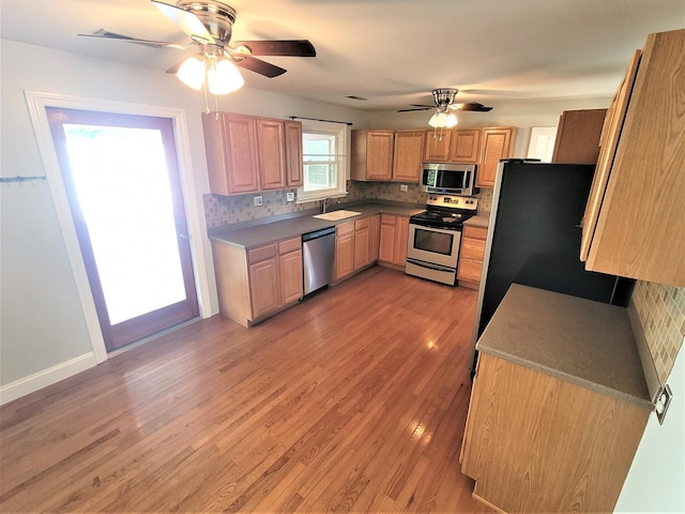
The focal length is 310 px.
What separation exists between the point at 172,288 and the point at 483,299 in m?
2.90

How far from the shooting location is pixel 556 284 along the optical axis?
2.05 meters

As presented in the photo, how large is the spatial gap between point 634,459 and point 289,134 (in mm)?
3601

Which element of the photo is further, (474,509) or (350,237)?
(350,237)

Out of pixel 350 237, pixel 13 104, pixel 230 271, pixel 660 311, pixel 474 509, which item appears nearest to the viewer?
pixel 660 311

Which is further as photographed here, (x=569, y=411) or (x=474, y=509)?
(x=474, y=509)

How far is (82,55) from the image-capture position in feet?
7.20

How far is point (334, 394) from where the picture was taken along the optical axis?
7.72ft

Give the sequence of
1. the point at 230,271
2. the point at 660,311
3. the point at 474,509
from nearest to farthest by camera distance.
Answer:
the point at 660,311 → the point at 474,509 → the point at 230,271

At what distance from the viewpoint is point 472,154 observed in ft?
13.7

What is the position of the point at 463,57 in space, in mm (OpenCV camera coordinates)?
(824, -1354, 2115)

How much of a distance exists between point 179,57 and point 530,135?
400 cm

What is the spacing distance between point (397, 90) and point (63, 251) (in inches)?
129

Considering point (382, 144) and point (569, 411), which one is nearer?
point (569, 411)

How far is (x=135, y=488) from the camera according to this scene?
1680 millimetres

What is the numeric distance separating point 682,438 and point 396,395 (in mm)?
1670

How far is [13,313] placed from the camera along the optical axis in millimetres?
2170

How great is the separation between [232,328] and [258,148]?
1874 mm

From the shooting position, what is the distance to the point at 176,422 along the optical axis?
210cm

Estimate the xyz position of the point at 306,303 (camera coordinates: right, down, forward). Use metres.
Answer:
(-0.44, 0.57, 3.81)

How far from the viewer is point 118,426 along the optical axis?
2.06m

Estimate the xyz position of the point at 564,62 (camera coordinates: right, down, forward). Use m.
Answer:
(1.58, -1.38, 2.22)

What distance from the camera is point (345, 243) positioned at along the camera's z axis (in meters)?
4.21
